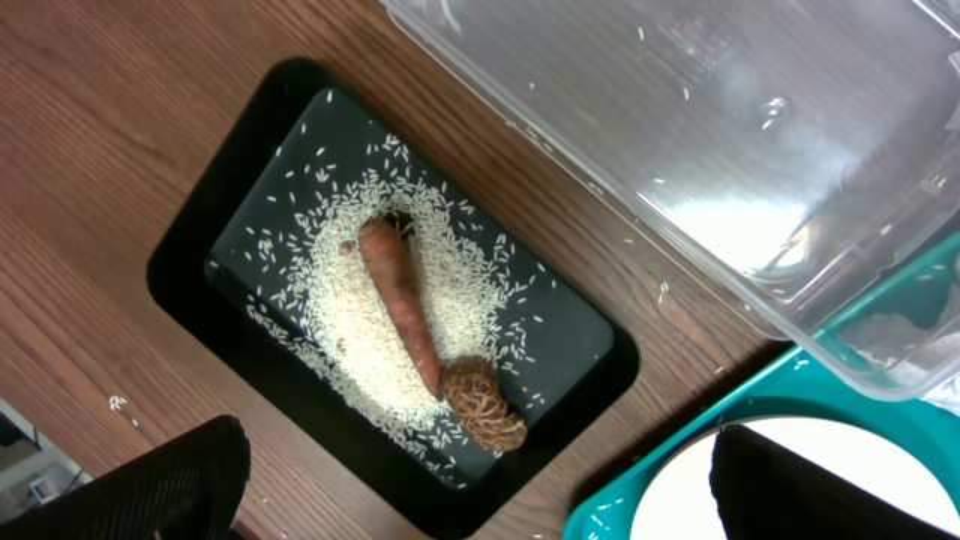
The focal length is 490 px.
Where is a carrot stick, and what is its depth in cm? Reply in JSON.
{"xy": [384, 254], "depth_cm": 29.4}
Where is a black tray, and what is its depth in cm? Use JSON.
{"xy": [447, 485], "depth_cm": 34.8}
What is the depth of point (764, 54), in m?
0.265
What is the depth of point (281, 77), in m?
0.277
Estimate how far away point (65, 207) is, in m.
0.354
